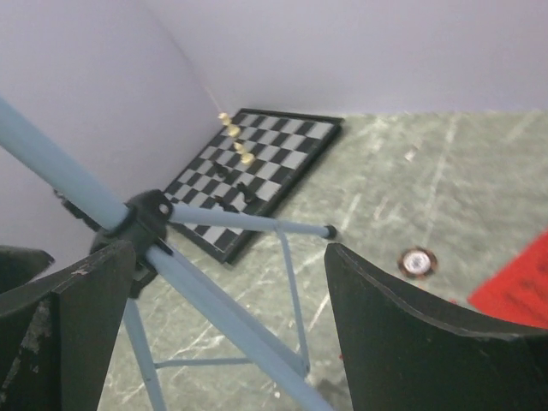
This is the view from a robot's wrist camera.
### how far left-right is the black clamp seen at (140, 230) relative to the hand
left 0.055 metres

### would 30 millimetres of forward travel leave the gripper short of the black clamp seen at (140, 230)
yes

